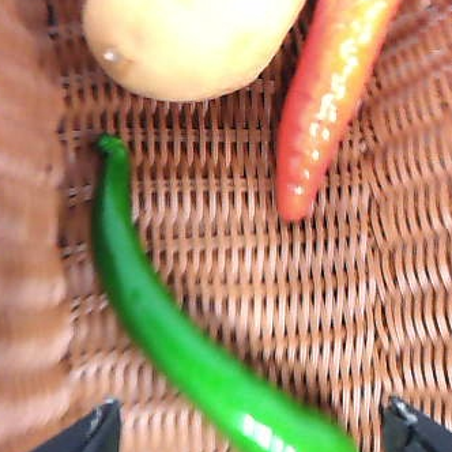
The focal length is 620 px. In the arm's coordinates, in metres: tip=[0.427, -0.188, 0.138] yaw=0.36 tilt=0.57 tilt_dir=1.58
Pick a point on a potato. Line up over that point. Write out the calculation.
Potato: pixel (192, 25)
Where the gripper would land: (200, 414)
Error right in the picture ≈ -0.008 m
Error up in the picture ≈ 0.126 m
Picture right, in the arm's axes = (cos(yaw), sin(yaw)) = (cos(0.36), sin(0.36)) = (0.936, 0.352)
Picture up, in the arm's axes = (-sin(yaw), cos(yaw)) = (-0.352, 0.936)
Move = error right × picture right + error up × picture up = -0.008 × (0.936, 0.352) + 0.126 × (-0.352, 0.936) = (-0.052, 0.115) m
Target = tip + move = (0.427, -0.188) + (-0.052, 0.115) = (0.375, -0.073) m
Length of the move = √((-0.052)² + 0.115²) = 0.126 m
Lined up already (within 0.02 m)? 0.126 ≥ 0.02, so no
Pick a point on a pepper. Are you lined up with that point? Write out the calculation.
Pepper: pixel (204, 377)
Where the gripper would land: (200, 414)
Error right in the picture ≈ 0.000 m
Error up in the picture ≈ 0.013 m
Picture right, in the arm's axes = (cos(yaw), sin(yaw)) = (cos(0.36), sin(0.36)) = (0.936, 0.352)
Picture up, in the arm's axes = (-sin(yaw), cos(yaw)) = (-0.352, 0.936)
Move = error right × picture right + error up × picture up = 0.000 × (0.936, 0.352) + 0.013 × (-0.352, 0.936) = (-0.005, 0.012) m
Target = tip + move = (0.427, -0.188) + (-0.005, 0.012) = (0.422, -0.176) m
Length of the move = √((-0.005)² + 0.012²) = 0.013 m
Lined up (within 0.02 m)? 0.013 < 0.02, so yes
